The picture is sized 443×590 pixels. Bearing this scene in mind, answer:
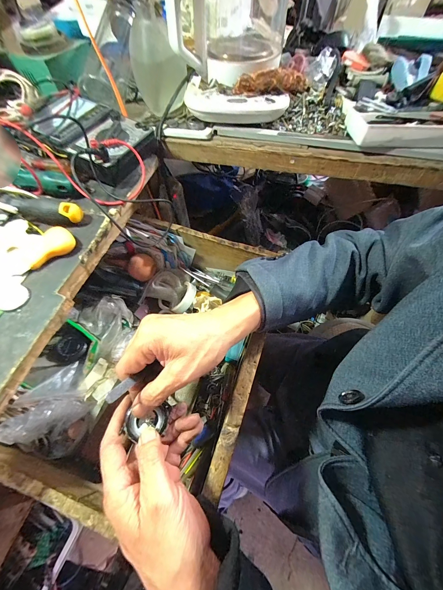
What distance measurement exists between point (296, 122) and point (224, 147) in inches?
4.74

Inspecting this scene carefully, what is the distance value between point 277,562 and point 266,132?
1119mm

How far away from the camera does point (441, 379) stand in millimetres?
190

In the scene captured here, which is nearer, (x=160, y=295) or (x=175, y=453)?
(x=175, y=453)

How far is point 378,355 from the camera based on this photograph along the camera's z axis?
0.795ft

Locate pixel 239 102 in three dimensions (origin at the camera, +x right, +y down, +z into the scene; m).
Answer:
(0.029, -0.303, 0.387)

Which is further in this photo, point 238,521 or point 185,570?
point 238,521

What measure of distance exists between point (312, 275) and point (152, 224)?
0.938ft

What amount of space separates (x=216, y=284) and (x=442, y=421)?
0.336 m

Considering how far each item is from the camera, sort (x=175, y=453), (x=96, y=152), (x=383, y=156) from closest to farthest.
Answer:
(x=175, y=453), (x=96, y=152), (x=383, y=156)

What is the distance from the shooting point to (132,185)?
1.203 feet

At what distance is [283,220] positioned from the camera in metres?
0.735

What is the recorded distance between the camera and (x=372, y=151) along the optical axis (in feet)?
1.184

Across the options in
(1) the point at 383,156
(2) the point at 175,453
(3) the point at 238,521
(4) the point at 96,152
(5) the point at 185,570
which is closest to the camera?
(5) the point at 185,570

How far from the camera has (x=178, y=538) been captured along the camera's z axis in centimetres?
18.1

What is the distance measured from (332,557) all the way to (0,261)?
43.7cm

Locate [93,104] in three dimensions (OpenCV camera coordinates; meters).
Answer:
(-0.199, -0.295, 0.380)

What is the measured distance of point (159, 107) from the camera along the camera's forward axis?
0.429 m

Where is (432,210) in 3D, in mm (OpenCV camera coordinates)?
(230, -93, 267)

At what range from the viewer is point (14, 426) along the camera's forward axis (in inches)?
11.73

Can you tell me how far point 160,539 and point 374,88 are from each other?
0.610m

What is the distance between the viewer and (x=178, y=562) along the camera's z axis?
176 mm
